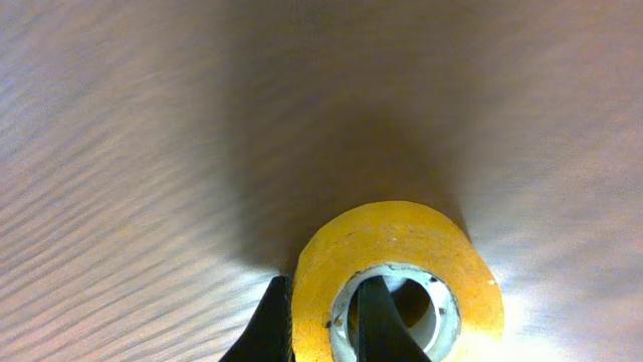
Of the spot at pixel x=306, y=240 and the spot at pixel x=466, y=321, the one nearer the lens is the spot at pixel x=466, y=321.
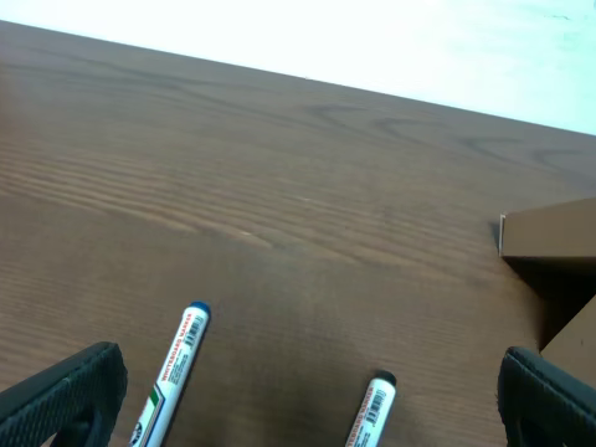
Of the spot at pixel x=174, y=139 and the spot at pixel x=533, y=411, the one nearer the lens is the spot at pixel x=533, y=411.
